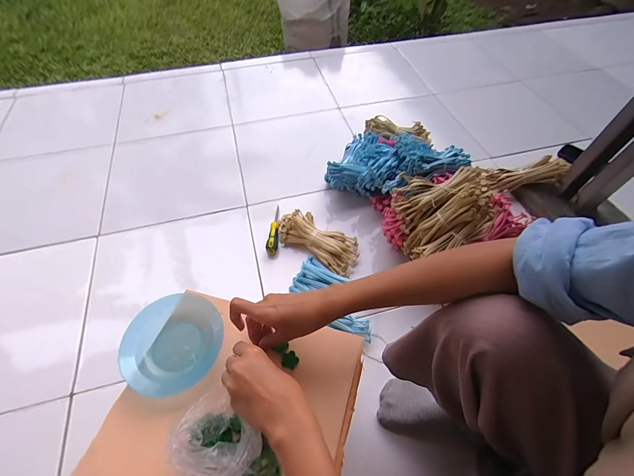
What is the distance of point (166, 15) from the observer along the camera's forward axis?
6.660 ft

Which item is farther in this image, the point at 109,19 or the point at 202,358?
the point at 109,19

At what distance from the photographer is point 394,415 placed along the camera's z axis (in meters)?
0.563

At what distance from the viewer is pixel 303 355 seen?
1.382ft

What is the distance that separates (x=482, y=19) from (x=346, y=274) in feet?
7.801

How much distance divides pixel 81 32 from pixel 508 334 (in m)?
2.587

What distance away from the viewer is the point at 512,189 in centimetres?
85.3

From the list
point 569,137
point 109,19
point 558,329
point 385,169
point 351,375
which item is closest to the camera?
point 558,329

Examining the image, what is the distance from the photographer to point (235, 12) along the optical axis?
7.086 ft

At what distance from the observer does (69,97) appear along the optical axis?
3.828 feet

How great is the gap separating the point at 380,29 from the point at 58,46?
1814mm

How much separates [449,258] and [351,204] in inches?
23.52

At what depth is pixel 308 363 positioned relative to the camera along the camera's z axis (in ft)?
1.365

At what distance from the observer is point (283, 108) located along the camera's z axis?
136.7 centimetres

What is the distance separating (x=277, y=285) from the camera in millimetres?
782

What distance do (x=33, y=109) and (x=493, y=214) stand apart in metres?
1.502

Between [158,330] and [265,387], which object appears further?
[158,330]

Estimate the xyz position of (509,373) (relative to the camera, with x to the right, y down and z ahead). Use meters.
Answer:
(0.177, 0.124, 0.284)

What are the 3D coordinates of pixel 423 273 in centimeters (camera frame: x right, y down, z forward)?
(11.6, 3.9, 33.6)

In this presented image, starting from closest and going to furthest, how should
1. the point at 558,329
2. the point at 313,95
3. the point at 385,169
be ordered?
the point at 558,329
the point at 385,169
the point at 313,95

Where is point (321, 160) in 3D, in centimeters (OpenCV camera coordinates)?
(1.5, -27.7, 112.4)

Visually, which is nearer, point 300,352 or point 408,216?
point 300,352

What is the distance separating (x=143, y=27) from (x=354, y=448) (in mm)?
2516
